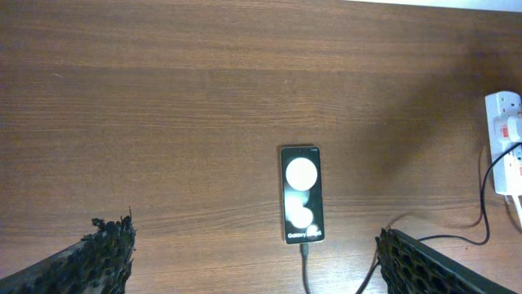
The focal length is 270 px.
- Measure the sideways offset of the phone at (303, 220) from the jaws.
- right by 73 mm
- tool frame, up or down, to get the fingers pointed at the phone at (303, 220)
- down
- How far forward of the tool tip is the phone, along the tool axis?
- about 283 mm
